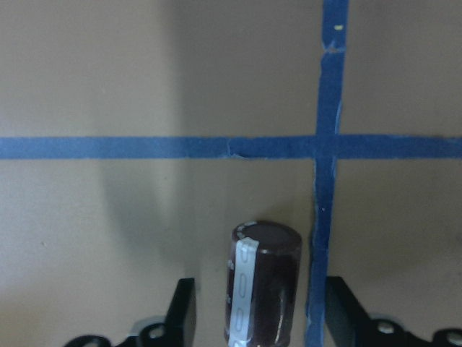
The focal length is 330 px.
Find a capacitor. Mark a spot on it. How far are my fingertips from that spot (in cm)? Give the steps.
Where the fingertips would meet: at (258, 294), depth ≈ 16.0 cm
Capacitor: at (263, 263), depth ≈ 13.1 cm
Forward = object depth - fingertip depth = 13.1 - 16.0 = -2.9 cm
Right of the fingertips ≈ 0.0 cm
Down from the fingertips ≈ -2.3 cm
Total distance = √(forward² + right² + down²) = √((-2.9)² + 0.0² + (-2.3)²) = 3.7 cm
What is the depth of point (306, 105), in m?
0.14
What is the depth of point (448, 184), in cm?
15.0
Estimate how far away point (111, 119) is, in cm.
14.3
